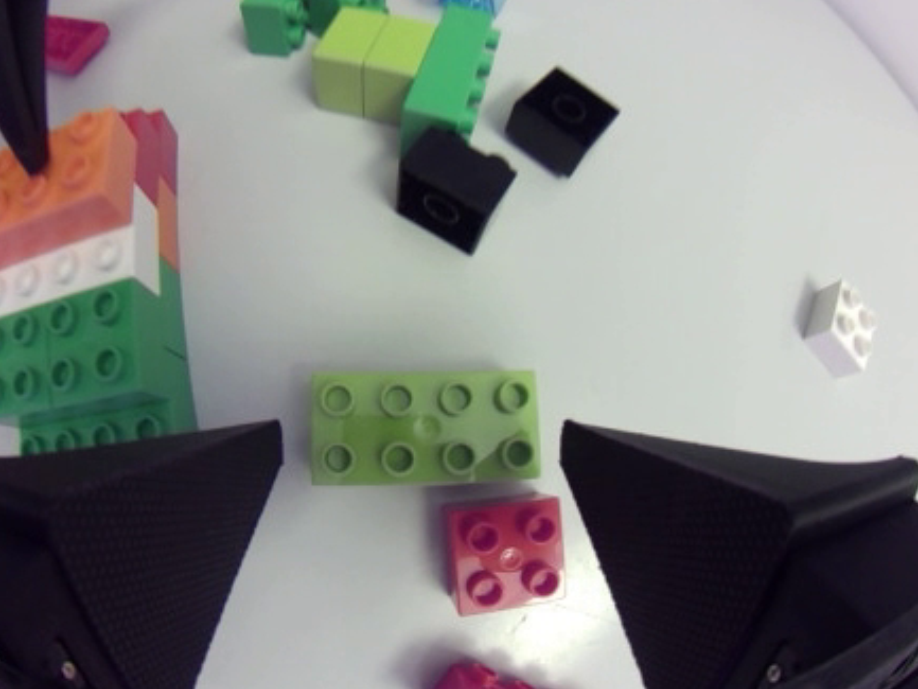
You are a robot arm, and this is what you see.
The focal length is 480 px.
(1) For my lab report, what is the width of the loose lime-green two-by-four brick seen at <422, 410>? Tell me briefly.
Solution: 1.2 in
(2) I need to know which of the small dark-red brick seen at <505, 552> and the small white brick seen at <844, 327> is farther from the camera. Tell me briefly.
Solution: Probably the small white brick.
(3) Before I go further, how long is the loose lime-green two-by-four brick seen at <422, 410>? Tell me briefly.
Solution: It measures roughly 2.4 in.
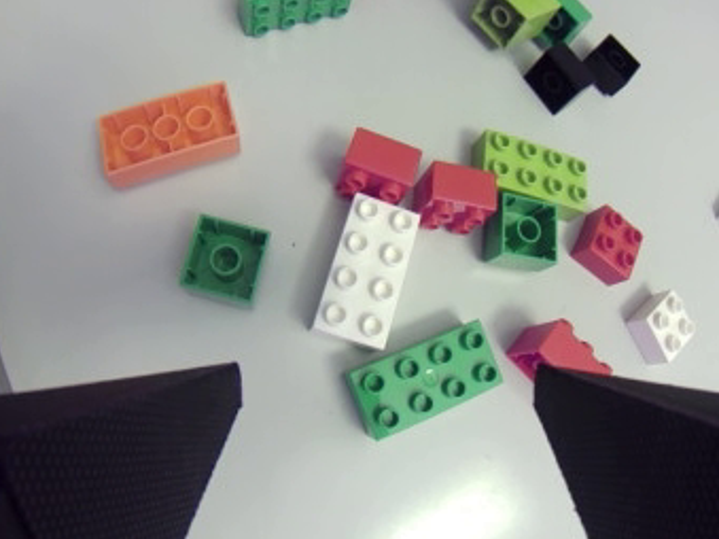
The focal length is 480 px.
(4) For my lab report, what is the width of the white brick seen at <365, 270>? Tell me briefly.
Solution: 1.2 in
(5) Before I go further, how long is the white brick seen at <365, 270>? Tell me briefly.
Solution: It measures roughly 2.4 in.
